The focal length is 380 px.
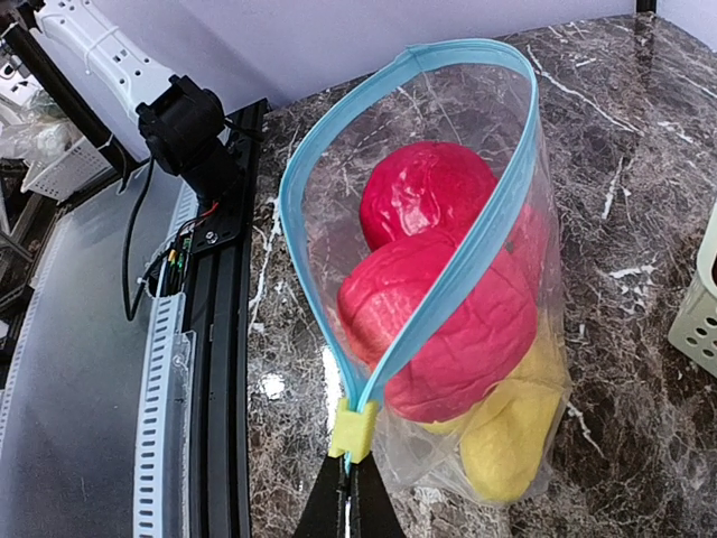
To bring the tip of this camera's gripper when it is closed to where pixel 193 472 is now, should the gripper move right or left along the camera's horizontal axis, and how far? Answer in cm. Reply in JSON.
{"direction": "left", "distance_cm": 12.6}

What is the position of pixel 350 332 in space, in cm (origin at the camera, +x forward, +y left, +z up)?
(11.6, -0.1, -1.9)

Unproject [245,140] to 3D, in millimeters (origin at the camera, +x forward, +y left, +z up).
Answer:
(502, 142, 180)

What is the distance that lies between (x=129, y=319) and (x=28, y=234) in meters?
3.579

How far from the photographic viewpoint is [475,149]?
1.165ft

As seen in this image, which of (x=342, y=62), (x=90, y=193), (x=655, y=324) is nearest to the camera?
(x=655, y=324)

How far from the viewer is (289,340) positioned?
1.012ft

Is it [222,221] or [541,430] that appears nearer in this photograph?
[541,430]

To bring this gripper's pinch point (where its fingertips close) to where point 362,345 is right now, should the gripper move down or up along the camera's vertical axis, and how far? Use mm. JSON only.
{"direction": "up", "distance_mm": 30}

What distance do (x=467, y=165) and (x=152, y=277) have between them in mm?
391

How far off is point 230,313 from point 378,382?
0.284m

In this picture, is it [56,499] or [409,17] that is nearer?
[56,499]

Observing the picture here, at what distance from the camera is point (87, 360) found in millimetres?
385

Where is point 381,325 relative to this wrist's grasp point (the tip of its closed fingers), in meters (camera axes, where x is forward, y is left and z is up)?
(0.016, -0.009, 0.036)

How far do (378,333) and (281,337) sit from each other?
8.50 inches

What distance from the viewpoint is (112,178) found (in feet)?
2.107

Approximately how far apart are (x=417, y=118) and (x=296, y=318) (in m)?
0.265

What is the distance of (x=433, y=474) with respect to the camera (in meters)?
0.210

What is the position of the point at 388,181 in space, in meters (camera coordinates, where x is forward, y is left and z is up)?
(0.164, -0.018, 0.039)

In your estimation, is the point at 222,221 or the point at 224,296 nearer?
the point at 224,296

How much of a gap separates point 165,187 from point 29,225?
3.475 meters

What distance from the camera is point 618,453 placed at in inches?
6.96

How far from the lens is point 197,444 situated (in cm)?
27.8

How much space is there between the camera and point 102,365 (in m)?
0.371

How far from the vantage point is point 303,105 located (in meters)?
0.524

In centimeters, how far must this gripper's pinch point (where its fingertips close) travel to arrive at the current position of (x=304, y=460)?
17.7

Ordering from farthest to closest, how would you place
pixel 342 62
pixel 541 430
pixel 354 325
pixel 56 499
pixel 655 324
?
1. pixel 342 62
2. pixel 56 499
3. pixel 655 324
4. pixel 541 430
5. pixel 354 325
